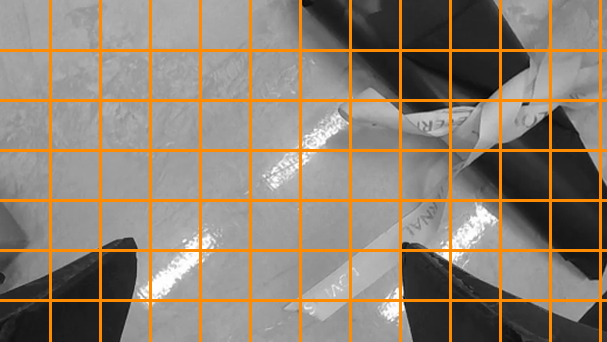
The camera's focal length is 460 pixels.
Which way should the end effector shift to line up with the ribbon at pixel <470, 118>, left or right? right
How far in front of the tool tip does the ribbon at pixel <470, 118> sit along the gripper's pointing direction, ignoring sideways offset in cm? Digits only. 15.6
